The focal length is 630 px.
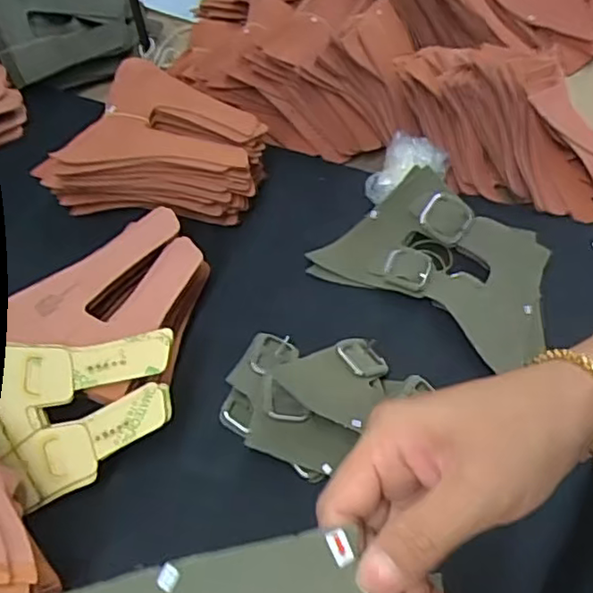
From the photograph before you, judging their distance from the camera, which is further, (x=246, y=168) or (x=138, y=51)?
(x=138, y=51)

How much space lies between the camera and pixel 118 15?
78.5 centimetres

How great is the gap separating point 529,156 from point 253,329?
1.116 ft

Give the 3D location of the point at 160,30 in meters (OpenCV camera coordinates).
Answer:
(-0.185, -0.360, 0.858)

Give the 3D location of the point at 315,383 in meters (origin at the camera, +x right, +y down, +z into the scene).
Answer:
(0.016, 0.075, 0.542)

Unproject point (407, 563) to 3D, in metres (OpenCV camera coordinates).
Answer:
(0.039, 0.094, 0.224)

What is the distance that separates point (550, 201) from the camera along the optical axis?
67.8cm

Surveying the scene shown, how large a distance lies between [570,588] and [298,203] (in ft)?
1.426

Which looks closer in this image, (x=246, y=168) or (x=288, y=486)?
(x=288, y=486)

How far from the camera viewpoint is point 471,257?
2.094ft

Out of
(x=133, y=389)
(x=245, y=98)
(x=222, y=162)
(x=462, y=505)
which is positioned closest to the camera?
(x=462, y=505)

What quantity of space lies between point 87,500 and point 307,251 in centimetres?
31.1

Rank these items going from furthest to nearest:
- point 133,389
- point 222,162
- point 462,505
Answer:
point 222,162 → point 133,389 → point 462,505

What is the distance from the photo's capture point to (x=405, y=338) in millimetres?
609

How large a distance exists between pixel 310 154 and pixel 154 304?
0.296m

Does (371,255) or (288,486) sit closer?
(288,486)

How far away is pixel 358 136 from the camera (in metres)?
0.733

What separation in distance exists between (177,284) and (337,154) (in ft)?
0.911

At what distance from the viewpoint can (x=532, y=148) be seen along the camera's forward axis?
66.0 cm

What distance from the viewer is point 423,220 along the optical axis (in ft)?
2.062

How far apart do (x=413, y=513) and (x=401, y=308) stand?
40.3 centimetres

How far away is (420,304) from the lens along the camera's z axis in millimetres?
618

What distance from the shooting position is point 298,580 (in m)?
0.225
